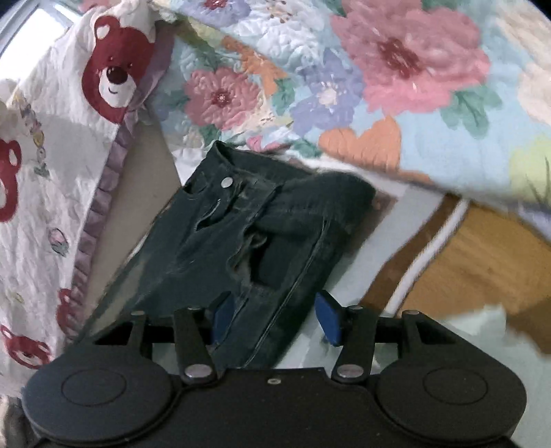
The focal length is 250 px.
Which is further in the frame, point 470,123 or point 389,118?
point 389,118

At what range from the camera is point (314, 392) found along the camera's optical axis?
1.95 inches

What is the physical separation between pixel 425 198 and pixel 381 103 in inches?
4.21

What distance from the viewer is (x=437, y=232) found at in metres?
0.154

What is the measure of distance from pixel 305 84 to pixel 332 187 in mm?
227

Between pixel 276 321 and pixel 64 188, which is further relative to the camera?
pixel 64 188

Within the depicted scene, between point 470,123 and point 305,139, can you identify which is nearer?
point 470,123

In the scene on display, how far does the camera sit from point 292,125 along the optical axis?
32.9cm

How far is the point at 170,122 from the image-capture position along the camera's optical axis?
0.480m

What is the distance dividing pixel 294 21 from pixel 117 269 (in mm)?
667

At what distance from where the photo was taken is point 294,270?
0.628 feet

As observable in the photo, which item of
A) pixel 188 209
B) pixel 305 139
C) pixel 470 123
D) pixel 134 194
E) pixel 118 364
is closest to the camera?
pixel 118 364

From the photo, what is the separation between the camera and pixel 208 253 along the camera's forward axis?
10.87 inches

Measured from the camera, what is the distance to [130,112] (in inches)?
16.63

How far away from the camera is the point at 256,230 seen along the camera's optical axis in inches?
9.67

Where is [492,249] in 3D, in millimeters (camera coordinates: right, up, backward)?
(141, -7, -121)

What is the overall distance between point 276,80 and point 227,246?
1.020ft

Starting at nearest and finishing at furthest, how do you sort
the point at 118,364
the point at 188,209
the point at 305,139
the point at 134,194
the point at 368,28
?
1. the point at 118,364
2. the point at 368,28
3. the point at 305,139
4. the point at 188,209
5. the point at 134,194

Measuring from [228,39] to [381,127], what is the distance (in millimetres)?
388

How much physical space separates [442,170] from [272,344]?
18.1cm

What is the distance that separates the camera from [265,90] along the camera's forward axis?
0.425 m

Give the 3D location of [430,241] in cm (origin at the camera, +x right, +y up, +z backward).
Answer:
(10.8, -0.2, -15.5)

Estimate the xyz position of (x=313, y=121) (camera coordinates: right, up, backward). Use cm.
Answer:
(4.8, 14.4, -29.3)
